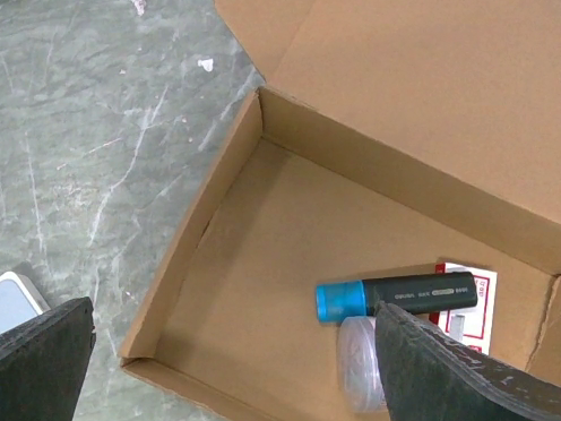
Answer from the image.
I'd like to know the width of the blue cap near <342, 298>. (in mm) 32 millimeters
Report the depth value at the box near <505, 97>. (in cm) 33 centimeters
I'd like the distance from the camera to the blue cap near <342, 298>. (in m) 0.32 meters
